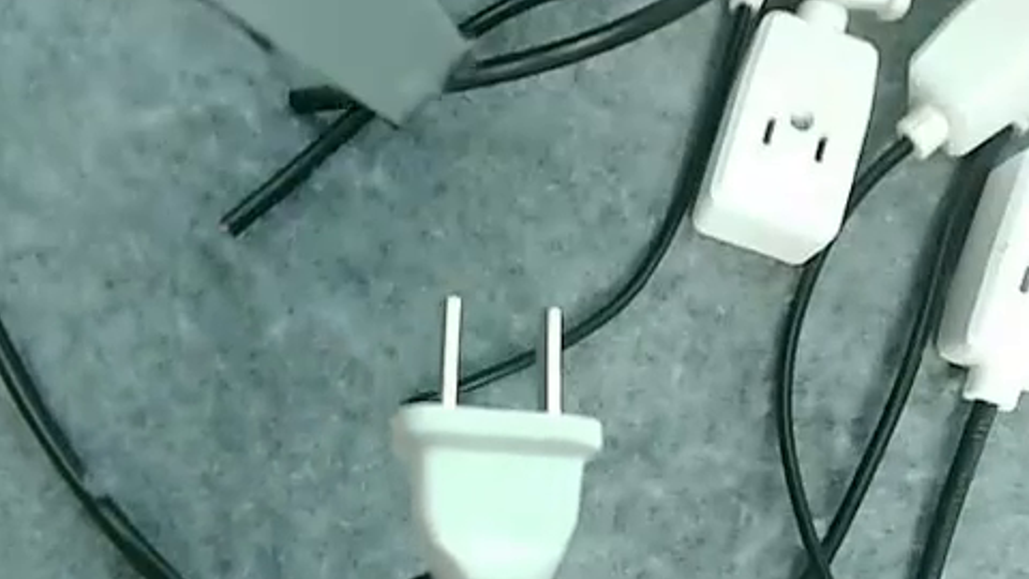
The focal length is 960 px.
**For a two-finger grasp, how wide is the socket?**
Roughly 3.1 cm

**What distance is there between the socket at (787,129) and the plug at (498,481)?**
Roughly 12.9 cm

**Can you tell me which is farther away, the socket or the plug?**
The socket

